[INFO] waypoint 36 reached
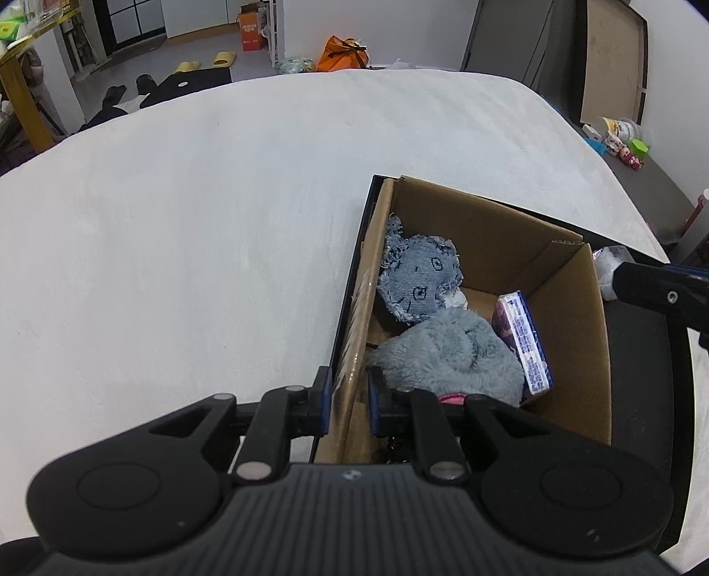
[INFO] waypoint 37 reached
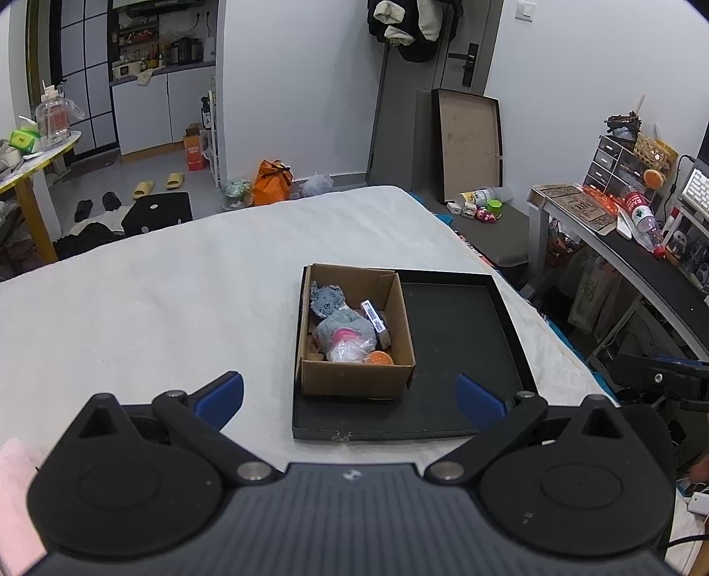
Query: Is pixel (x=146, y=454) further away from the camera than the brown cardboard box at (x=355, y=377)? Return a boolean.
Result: false
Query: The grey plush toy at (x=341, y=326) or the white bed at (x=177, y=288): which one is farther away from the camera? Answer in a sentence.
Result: The white bed is further.
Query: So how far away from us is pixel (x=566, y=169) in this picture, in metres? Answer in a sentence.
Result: It's 0.850 metres away.
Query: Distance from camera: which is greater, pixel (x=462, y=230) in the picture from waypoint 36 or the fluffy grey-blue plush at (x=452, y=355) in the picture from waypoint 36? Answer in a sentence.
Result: That's pixel (x=462, y=230) in the picture from waypoint 36.
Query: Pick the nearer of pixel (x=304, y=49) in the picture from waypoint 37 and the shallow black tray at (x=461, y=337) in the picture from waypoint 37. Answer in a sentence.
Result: It's the shallow black tray at (x=461, y=337) in the picture from waypoint 37.
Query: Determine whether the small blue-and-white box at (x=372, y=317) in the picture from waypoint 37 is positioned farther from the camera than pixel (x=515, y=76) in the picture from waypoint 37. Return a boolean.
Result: false
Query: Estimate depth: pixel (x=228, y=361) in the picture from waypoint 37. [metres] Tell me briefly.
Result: About 0.488 metres.
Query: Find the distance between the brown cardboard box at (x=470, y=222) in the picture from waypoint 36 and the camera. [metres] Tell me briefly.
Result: Roughly 0.195 metres.
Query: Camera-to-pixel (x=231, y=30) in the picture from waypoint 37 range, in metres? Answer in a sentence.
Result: I'd estimate 1.056 metres.
